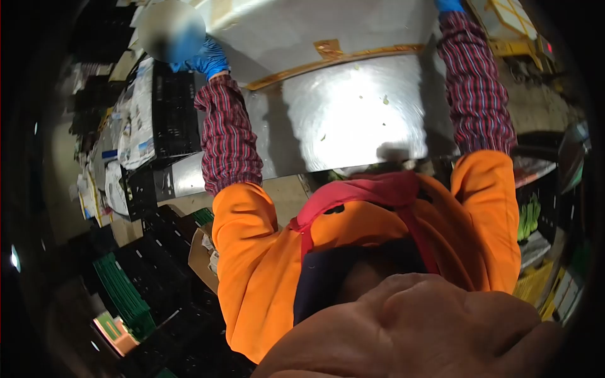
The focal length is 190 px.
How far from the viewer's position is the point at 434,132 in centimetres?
45.3

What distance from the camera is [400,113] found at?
458 millimetres

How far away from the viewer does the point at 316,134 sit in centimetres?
56.8

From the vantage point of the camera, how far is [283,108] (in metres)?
0.586

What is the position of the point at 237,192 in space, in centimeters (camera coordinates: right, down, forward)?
(-9.5, -0.8, 27.6)

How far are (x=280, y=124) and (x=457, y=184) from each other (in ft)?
1.769

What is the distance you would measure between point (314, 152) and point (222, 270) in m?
0.448

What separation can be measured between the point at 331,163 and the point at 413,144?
259 millimetres

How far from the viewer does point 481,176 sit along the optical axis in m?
0.158

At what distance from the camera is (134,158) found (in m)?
0.600

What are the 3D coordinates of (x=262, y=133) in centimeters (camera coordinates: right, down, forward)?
(-13.2, -21.7, 62.1)

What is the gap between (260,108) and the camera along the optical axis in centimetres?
60.5

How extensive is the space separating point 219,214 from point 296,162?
416mm

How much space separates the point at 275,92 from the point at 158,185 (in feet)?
2.942

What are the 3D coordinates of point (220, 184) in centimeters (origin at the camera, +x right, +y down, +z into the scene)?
(-13.2, -2.2, 29.4)

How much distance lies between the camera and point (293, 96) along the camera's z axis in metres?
0.557

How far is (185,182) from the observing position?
850mm
